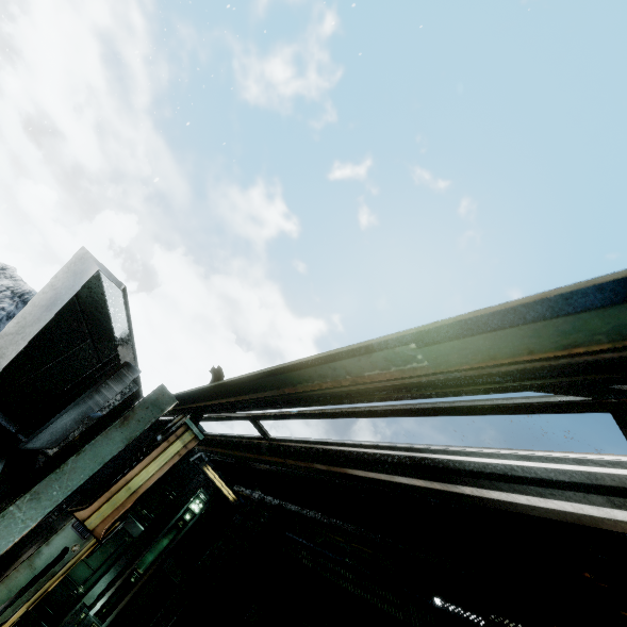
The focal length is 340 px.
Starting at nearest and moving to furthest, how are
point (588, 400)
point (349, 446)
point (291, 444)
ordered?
point (588, 400) → point (349, 446) → point (291, 444)

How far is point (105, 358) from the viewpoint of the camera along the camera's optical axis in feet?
7.00

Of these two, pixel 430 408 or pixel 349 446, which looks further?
pixel 349 446

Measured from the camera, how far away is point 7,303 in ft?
40.9

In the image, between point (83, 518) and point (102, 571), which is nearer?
point (83, 518)

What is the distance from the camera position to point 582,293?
1.49ft

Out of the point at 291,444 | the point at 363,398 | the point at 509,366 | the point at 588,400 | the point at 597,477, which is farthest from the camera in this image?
the point at 291,444

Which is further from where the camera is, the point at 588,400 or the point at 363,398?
the point at 588,400

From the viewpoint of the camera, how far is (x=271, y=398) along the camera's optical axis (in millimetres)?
1370

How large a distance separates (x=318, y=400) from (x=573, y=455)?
133cm

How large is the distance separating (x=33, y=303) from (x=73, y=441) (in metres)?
1.16

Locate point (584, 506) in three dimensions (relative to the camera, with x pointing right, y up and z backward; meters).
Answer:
(1.45, -1.03, -1.86)

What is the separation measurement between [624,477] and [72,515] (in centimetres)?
256

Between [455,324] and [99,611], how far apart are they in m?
11.4

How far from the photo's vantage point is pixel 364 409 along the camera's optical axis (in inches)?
98.0

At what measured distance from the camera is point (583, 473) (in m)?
1.74

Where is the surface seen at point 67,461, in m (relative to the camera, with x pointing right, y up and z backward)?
(-1.25, -0.75, -1.71)

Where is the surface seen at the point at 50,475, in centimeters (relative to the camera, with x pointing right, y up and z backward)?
(-129, -80, -166)

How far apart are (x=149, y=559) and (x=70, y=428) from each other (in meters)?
9.04

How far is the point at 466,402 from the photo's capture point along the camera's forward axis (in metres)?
1.87

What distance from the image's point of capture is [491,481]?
220 centimetres

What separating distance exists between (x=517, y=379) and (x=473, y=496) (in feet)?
6.72

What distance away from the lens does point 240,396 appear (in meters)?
1.41
